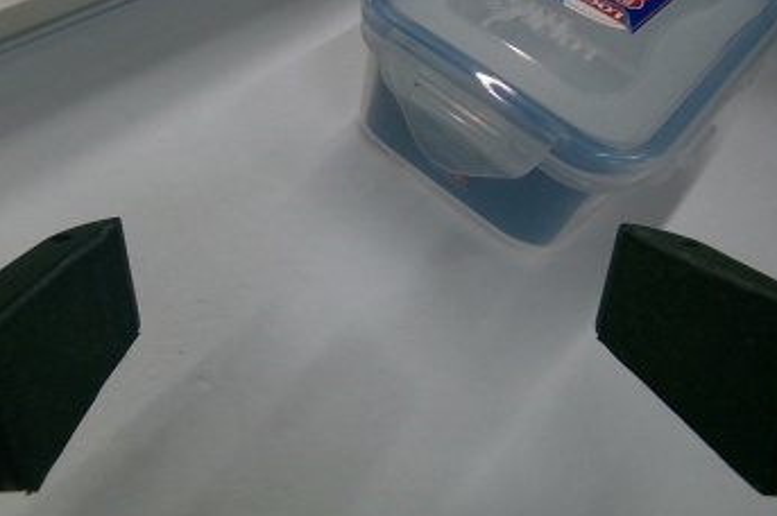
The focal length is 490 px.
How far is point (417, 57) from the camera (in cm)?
12.8
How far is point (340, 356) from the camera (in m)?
0.132
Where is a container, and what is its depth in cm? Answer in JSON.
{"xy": [578, 87], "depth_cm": 12.2}
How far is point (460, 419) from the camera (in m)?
0.127
